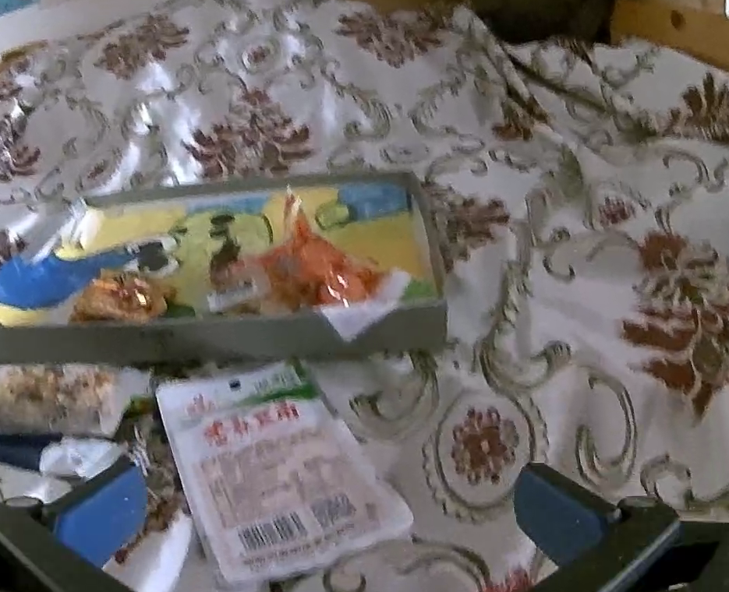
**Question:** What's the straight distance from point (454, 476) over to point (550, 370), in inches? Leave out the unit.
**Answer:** 3.5

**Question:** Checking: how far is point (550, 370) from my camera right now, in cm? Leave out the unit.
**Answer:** 31.7

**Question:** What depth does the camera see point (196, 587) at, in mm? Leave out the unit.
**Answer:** 232

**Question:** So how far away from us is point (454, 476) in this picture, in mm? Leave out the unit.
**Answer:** 271

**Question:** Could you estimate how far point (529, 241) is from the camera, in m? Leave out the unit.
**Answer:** 0.447

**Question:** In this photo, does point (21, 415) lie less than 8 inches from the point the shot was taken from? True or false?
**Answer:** false

